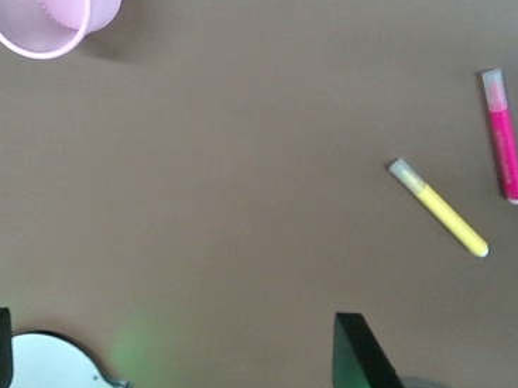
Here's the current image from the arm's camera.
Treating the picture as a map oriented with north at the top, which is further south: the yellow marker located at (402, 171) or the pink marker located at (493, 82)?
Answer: The yellow marker
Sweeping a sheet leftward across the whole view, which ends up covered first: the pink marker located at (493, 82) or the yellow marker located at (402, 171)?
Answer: The pink marker
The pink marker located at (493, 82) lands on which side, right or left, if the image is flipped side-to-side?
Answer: Left
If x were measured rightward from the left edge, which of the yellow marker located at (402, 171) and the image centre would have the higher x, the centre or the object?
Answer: The object
